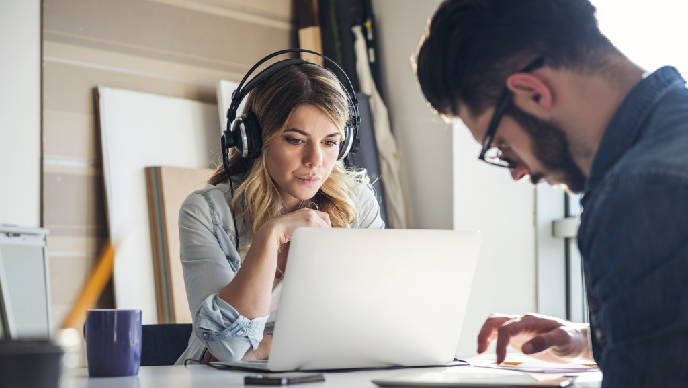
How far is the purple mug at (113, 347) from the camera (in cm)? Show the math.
Edges: (112, 309), (112, 377)
Physical size ≈ 11.3 cm
Apparent size = 377 - 309 = 68 px
Focal length ≈ 680 px
Depth = focal length × physical size / apparent size = 680 × 11.3 / 68 = 113.0 cm
